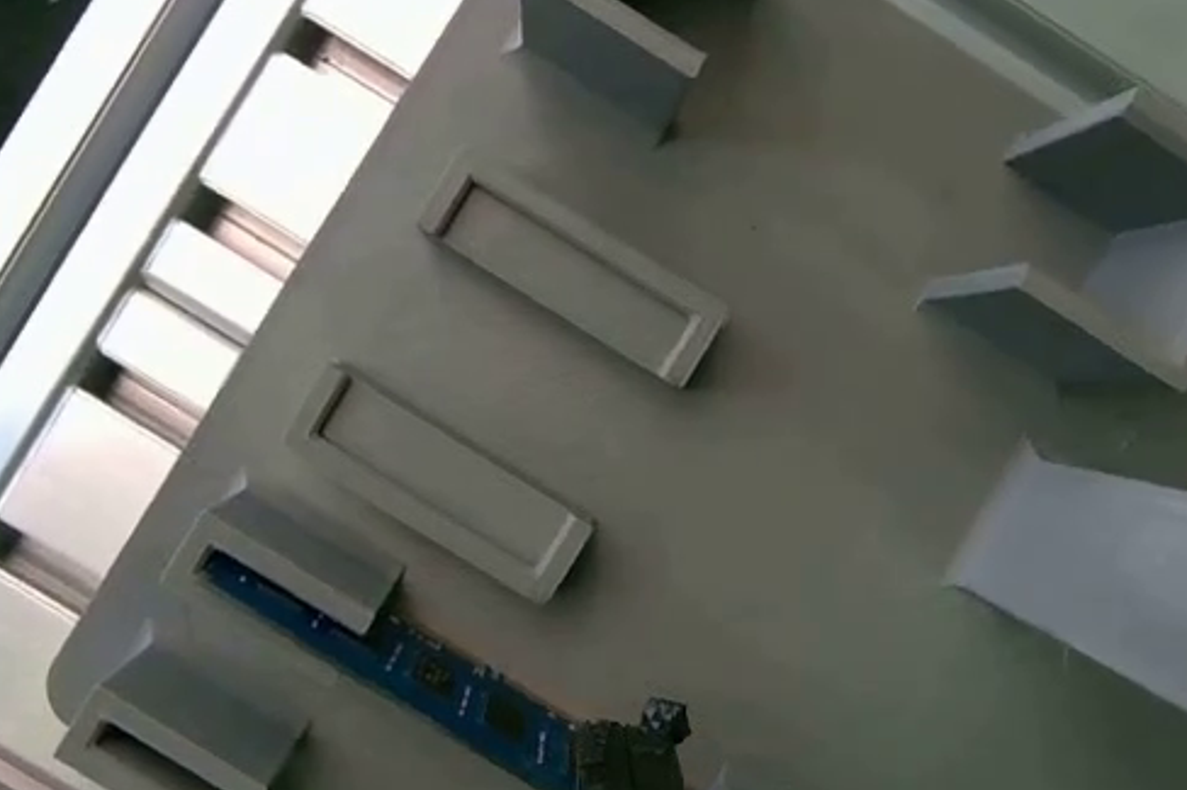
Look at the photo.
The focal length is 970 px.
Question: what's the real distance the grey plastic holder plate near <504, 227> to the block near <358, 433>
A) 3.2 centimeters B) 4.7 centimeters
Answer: B) 4.7 centimeters

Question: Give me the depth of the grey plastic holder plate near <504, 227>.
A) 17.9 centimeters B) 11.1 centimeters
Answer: A) 17.9 centimeters

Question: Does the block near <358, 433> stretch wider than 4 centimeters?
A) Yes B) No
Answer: B) No

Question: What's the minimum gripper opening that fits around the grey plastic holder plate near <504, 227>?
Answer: 1.7 centimeters

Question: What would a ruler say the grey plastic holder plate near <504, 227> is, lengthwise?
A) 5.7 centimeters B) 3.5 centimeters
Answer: A) 5.7 centimeters

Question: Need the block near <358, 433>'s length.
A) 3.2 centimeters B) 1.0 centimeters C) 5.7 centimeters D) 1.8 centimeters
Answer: C) 5.7 centimeters

